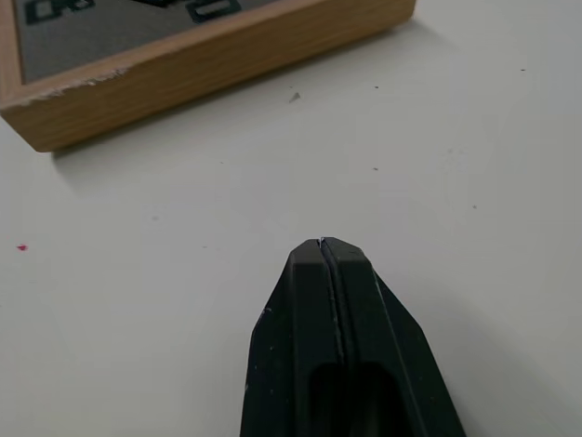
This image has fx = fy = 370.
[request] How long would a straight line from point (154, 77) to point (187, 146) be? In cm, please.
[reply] That's roughly 2.8 centimetres.
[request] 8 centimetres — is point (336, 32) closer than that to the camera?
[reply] nope
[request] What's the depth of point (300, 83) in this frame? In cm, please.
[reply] It's roughly 15.2 centimetres from the lens.
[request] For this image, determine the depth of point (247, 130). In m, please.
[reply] About 0.140 metres.
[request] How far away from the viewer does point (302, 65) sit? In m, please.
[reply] Its depth is about 0.157 metres.
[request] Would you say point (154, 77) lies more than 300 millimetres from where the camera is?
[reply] nope
